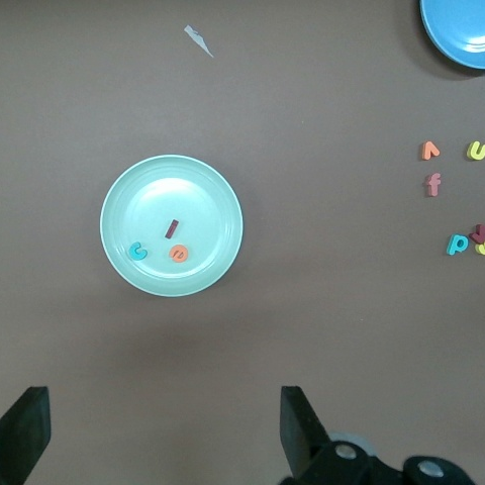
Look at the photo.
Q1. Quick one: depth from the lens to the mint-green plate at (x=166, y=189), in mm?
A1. 556 mm

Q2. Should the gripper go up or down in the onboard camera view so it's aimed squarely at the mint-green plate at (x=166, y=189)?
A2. Up

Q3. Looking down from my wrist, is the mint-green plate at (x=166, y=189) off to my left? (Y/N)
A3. Y

